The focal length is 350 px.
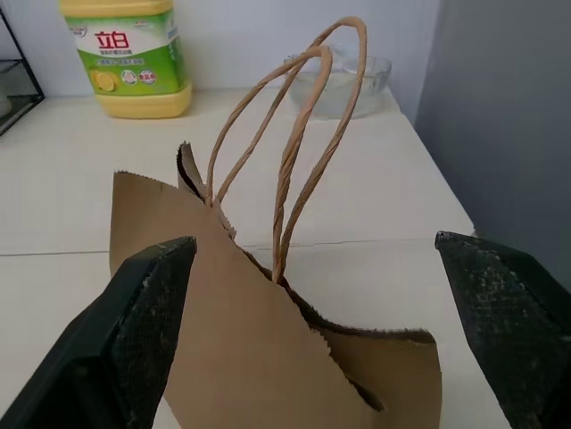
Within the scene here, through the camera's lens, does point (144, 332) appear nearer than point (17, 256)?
Yes

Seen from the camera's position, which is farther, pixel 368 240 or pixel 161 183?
pixel 368 240

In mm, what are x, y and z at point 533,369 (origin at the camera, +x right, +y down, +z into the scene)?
(46, 28, 64)

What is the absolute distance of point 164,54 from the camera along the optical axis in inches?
18.98

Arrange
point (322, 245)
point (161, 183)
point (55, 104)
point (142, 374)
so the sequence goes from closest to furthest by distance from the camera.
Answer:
point (142, 374), point (161, 183), point (322, 245), point (55, 104)

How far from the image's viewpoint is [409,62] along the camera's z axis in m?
0.583

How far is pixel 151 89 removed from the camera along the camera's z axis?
20.07 inches

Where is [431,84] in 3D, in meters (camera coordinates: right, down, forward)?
(0.245, -0.212, 0.571)

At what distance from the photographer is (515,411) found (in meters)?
0.069

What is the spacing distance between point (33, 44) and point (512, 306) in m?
0.746

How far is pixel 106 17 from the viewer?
0.450 m

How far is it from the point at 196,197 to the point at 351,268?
0.155 meters

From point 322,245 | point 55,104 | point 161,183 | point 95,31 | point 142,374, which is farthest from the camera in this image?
point 55,104

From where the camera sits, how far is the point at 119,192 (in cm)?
20.8

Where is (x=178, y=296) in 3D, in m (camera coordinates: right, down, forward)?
(-0.025, 0.020, 0.087)

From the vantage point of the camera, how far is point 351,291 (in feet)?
0.911

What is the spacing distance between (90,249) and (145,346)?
30.9 cm

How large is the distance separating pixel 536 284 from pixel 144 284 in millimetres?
76

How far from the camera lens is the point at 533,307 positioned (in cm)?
6.4

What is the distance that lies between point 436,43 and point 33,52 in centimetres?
66.1

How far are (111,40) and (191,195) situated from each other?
39.0 centimetres

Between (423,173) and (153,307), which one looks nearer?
(153,307)

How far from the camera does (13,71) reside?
1.946 ft
